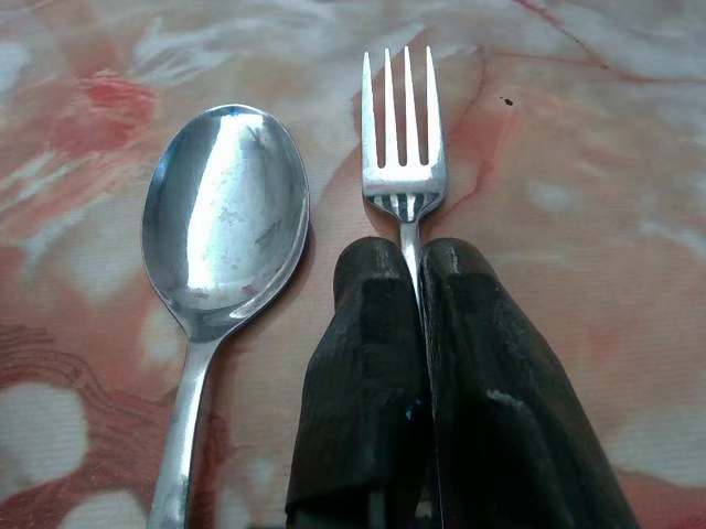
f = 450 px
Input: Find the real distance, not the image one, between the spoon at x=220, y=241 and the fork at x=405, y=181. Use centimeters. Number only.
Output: 5.2
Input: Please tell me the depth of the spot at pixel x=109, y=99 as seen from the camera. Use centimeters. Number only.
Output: 15.5
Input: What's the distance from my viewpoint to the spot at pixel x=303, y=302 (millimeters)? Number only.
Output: 105
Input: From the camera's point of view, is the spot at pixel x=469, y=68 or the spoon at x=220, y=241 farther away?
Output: spot at pixel x=469, y=68
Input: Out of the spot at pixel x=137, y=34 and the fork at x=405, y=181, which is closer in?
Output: fork at x=405, y=181
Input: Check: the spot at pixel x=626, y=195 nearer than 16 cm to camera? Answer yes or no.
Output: Yes.
